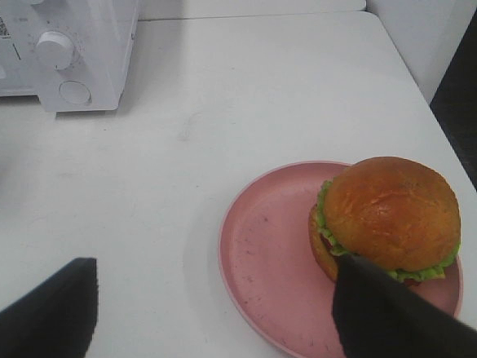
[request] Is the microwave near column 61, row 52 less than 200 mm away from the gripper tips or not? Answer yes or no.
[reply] No
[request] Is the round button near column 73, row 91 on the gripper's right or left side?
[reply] Left
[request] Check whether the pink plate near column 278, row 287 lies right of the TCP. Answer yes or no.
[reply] Yes
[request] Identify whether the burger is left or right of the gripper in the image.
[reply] Right
